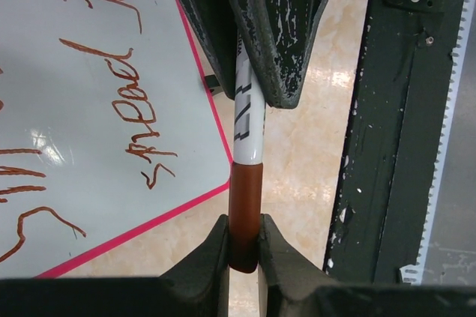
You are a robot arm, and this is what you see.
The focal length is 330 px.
**If the gripper were to line up with the whiteboard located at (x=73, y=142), would it shift left or right?**
left

**Along the approach direction, how far is the whiteboard past the fingertips?**
~0.076 meters

**Current distance from fingertips to the marker?**
~0.044 meters

